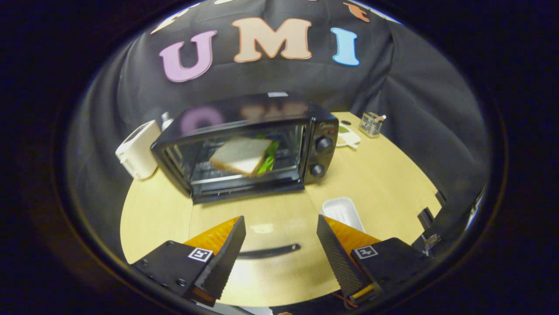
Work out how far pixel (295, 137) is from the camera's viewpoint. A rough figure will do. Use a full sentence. From the lens, pixel (295, 137) is about 0.29 metres away.
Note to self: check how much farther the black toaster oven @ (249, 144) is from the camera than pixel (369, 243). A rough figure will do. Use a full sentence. Along the optical axis, the black toaster oven @ (249, 144) is offset behind pixel (369, 243) by 0.23 metres.
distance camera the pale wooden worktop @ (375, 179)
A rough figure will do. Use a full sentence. The depth of the pale wooden worktop @ (375, 179) is 0.36 metres.
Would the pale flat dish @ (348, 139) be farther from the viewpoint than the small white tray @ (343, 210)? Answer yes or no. Yes
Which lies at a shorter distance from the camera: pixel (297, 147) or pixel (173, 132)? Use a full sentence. Of pixel (297, 147) and pixel (173, 132), the lower depth value goes to pixel (173, 132).
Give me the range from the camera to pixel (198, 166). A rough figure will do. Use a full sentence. The image puts pixel (198, 166) at a depth of 0.32 metres.
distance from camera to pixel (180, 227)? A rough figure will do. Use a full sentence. The image puts pixel (180, 227) at a depth of 0.24 metres.
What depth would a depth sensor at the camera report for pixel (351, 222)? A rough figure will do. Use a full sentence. The distance between the lens and pixel (351, 222) is 0.25 metres.
